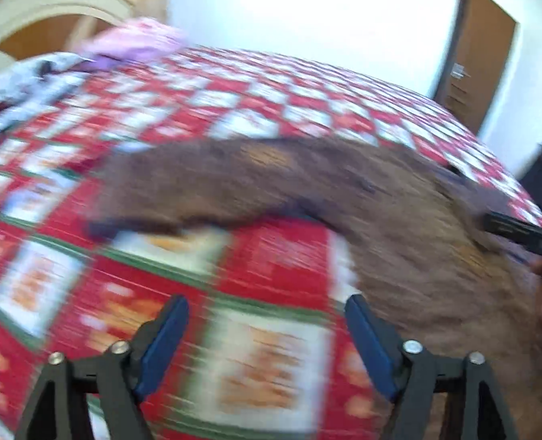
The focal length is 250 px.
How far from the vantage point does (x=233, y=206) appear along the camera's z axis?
0.719 ft

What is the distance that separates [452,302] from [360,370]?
0.386ft

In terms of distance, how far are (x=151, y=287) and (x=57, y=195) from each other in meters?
0.172

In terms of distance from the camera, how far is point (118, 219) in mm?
181

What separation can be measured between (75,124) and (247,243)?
1.364ft

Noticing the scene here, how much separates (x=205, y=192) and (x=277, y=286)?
4.44 inches

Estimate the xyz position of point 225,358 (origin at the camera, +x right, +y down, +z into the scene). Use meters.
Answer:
(-0.027, 0.082, 0.127)

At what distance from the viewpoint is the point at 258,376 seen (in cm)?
12.4

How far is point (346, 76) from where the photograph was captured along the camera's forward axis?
0.893m

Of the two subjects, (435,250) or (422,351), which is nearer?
(422,351)

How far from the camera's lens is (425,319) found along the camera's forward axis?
6.33 inches

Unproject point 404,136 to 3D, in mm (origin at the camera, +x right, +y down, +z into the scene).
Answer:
(278, -176, 437)

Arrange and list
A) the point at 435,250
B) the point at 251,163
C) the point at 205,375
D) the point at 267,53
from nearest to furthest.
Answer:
the point at 205,375
the point at 435,250
the point at 251,163
the point at 267,53

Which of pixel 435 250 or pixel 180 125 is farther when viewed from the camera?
pixel 180 125

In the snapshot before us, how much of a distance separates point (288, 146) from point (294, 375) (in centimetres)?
27.2

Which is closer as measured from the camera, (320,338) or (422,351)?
(422,351)

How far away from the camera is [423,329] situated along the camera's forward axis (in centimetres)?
15.5

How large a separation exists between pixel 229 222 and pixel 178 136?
0.574 feet

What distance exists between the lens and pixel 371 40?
1638 millimetres

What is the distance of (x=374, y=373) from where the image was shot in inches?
2.68

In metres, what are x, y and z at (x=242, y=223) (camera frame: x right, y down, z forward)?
(-0.024, 0.003, 0.208)

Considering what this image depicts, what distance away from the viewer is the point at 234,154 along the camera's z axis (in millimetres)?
283

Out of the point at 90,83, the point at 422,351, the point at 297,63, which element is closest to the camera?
the point at 422,351
